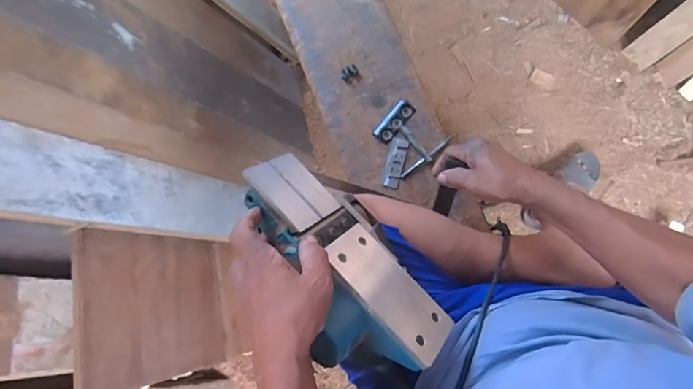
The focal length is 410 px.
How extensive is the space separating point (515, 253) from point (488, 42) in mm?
970

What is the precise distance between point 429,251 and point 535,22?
1.12 m

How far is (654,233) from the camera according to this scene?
0.39 m

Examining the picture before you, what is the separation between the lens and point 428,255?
1.801 feet

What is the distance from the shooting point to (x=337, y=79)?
2.338 feet

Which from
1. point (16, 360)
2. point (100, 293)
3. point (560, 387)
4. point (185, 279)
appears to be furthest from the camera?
point (185, 279)

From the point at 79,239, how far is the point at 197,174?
221 millimetres

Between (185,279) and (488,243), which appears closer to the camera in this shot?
(488,243)

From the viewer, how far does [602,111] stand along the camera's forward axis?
1.21m

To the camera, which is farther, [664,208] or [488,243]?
[664,208]

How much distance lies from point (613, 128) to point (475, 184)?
0.97 meters

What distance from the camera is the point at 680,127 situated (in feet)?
3.87

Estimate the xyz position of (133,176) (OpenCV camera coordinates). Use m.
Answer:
(-0.330, -0.029, 0.664)

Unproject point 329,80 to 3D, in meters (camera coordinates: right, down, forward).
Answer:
(-0.027, -0.198, 0.714)

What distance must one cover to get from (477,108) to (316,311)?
1.10m

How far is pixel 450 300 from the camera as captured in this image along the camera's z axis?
50.8 centimetres

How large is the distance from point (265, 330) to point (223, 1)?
0.94m

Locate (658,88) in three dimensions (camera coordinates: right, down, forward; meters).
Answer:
(0.965, -0.327, 1.189)

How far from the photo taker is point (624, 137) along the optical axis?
1173 mm

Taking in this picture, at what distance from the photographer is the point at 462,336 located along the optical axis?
474mm

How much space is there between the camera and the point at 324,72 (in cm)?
71.8

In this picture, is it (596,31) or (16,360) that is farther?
(596,31)

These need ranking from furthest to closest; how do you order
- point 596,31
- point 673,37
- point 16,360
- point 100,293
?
point 596,31 → point 673,37 → point 100,293 → point 16,360
